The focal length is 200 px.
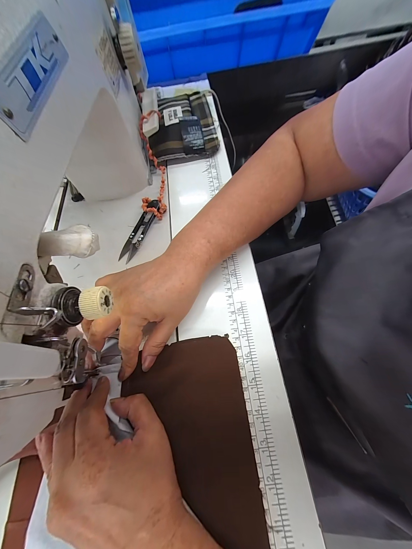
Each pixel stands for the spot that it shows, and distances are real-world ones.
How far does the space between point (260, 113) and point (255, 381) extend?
78.2 centimetres

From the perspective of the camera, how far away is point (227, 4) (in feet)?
2.049

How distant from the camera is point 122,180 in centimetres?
30.1

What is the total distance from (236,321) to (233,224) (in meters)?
0.112

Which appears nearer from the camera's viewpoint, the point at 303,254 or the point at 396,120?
the point at 396,120

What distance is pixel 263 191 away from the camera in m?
0.232

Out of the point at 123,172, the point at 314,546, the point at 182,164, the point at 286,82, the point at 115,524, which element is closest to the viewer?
the point at 115,524

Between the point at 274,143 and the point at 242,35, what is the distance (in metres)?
0.402

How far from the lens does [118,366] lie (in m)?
0.218

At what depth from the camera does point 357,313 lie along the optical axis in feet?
0.679

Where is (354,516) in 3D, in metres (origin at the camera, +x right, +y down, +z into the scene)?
(0.220, 0.358, 0.291)

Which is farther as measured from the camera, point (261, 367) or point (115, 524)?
point (261, 367)

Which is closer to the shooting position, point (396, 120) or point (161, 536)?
point (161, 536)

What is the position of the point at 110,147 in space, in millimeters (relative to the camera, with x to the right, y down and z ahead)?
(-126, -167, 259)

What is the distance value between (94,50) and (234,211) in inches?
8.10

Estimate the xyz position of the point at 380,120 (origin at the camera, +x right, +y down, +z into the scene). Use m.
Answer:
(0.160, -0.141, 0.180)

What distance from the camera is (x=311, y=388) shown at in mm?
371

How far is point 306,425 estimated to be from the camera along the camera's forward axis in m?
0.315

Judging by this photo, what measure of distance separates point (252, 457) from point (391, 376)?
0.479ft

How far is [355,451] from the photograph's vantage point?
11.75 inches

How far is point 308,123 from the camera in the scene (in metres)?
0.230

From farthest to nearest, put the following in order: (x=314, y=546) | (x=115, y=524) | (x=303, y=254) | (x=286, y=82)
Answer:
1. (x=286, y=82)
2. (x=303, y=254)
3. (x=314, y=546)
4. (x=115, y=524)

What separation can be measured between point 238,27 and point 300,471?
72.1 centimetres
